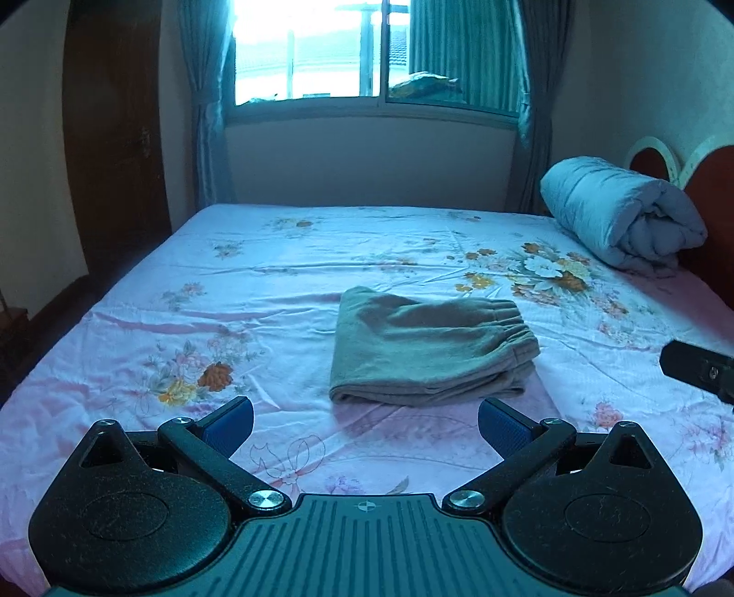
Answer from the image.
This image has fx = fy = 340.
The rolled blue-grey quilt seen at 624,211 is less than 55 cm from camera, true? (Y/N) N
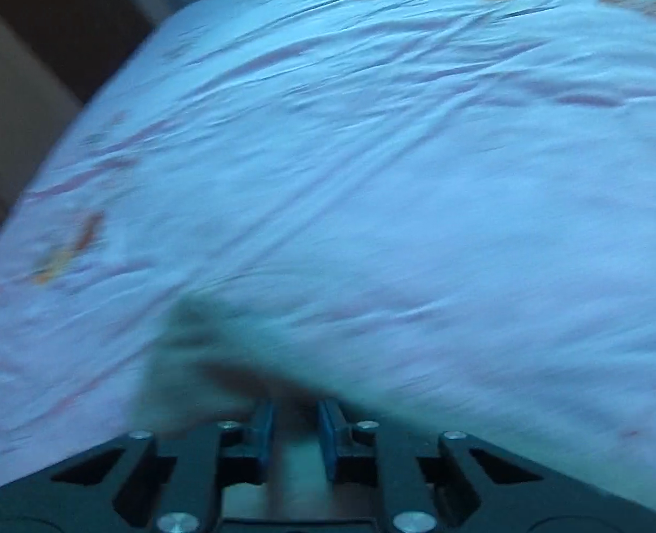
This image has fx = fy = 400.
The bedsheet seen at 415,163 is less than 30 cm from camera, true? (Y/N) Y
